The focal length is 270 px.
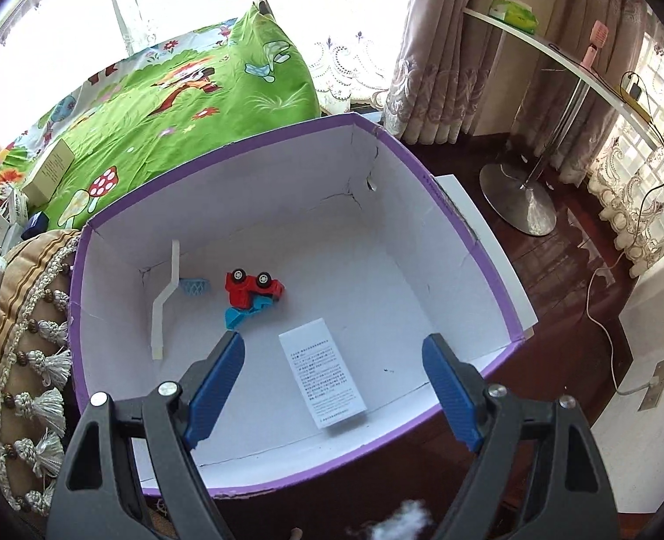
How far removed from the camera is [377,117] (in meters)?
1.04

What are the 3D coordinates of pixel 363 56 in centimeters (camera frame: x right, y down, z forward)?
(11.8, -79.9, 77.3)

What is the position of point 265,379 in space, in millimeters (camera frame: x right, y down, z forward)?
(-61, 101, 228)

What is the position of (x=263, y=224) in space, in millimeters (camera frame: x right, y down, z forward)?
(-79, -53, 303)

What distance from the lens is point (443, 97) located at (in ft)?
2.51

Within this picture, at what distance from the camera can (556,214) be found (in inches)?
36.29

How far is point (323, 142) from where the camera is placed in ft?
0.79

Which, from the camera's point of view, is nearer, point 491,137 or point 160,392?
point 160,392

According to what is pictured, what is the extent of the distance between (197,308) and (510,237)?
3.538 ft

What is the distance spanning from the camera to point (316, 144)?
240mm

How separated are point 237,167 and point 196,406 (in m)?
0.21

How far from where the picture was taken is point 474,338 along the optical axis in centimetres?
18.3

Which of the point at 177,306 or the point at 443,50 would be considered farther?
the point at 443,50

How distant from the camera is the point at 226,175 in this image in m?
0.23

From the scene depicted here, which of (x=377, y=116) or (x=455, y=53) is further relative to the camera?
(x=377, y=116)

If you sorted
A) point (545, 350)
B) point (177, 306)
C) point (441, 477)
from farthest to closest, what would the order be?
point (545, 350) > point (441, 477) > point (177, 306)

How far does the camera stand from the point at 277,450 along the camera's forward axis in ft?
0.65

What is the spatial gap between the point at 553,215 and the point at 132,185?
1.42m

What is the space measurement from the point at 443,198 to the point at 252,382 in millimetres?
224

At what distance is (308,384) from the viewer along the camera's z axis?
195 mm

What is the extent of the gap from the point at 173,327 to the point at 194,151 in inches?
7.13

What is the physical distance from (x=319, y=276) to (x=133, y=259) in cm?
21.8

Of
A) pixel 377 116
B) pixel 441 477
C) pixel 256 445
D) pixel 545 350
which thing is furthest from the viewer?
pixel 377 116
